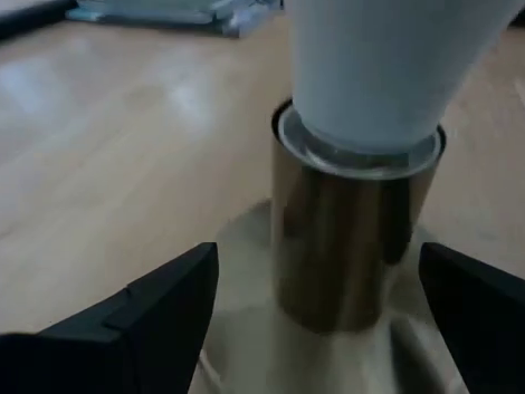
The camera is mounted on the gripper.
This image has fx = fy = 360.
If this photo were flipped upside down, would the bulb appear below the shiny metal cylinder near (349, 197)?
Answer: yes
If the wrist turned the camera away from the bulb, would it be turning left or right?
Answer: left
